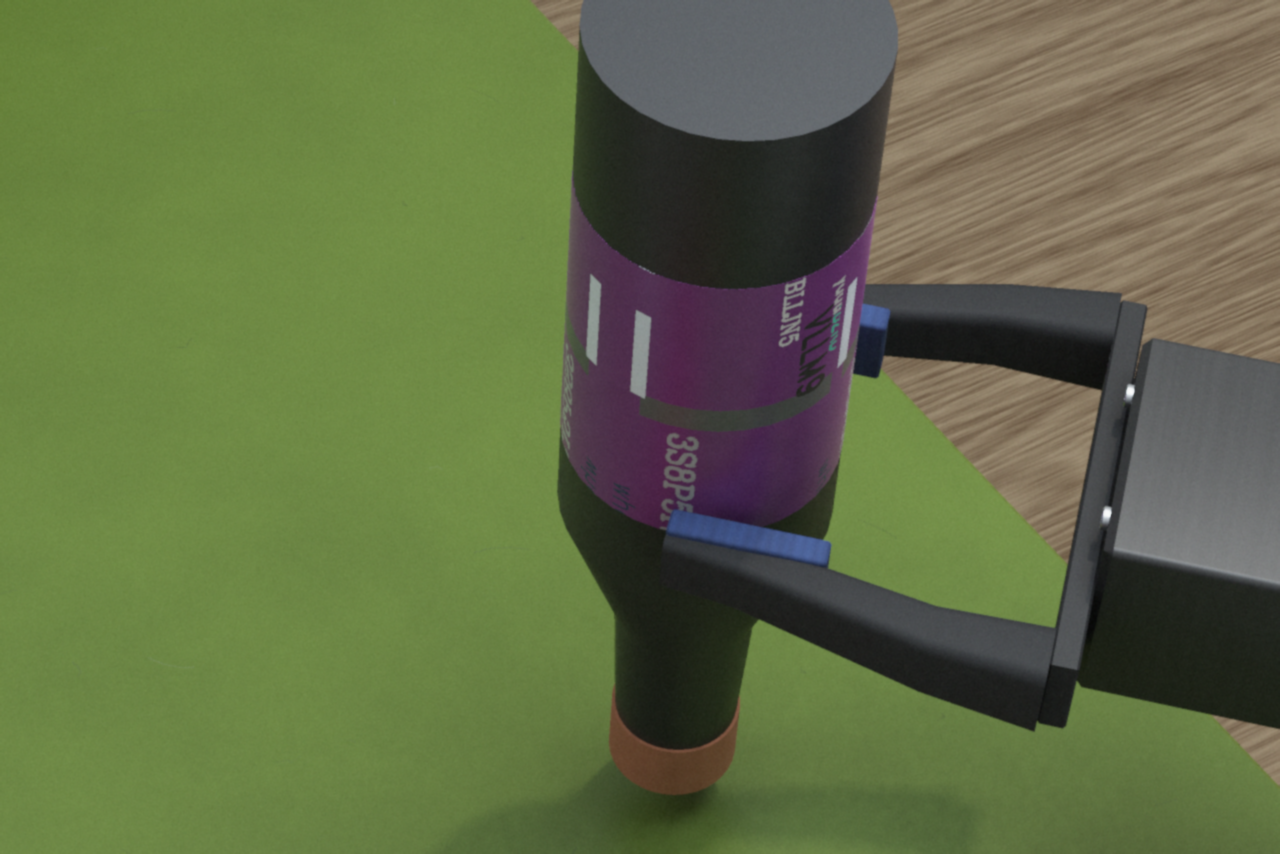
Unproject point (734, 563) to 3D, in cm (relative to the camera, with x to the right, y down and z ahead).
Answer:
(1.9, 2.8, 73.2)

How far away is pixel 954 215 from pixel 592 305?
4.322 feet

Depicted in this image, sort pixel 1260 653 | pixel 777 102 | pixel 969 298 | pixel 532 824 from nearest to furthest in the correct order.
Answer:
1. pixel 777 102
2. pixel 1260 653
3. pixel 969 298
4. pixel 532 824

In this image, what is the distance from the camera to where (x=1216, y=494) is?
2.389 ft

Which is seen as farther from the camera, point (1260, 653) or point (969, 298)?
point (969, 298)

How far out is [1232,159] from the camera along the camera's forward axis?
2043 mm

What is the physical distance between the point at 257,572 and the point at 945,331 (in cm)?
21.9

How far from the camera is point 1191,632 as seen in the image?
0.73 meters

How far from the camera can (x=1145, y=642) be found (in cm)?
73.6

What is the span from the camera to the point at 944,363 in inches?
75.77

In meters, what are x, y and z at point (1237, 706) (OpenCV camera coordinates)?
(0.123, 0.058, 0.744)

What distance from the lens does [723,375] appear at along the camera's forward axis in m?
0.71

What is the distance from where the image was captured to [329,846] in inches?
33.46

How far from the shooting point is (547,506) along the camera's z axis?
36.62 inches

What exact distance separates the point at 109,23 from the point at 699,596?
0.41 metres

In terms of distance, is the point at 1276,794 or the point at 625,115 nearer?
the point at 625,115

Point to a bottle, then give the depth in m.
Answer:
(710, 320), 0.694 m

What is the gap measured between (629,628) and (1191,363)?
13.8 cm
